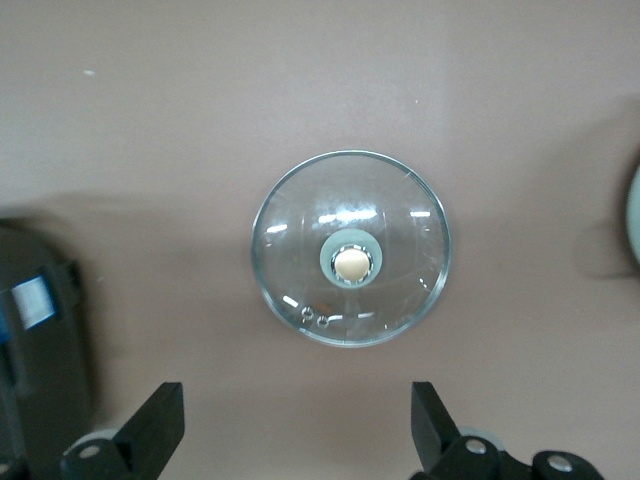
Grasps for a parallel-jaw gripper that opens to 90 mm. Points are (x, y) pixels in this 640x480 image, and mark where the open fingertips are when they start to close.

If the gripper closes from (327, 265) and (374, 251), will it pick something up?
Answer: No

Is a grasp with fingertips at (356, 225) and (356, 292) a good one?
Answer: Yes

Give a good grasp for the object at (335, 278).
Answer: [[313, 266], [389, 250]]

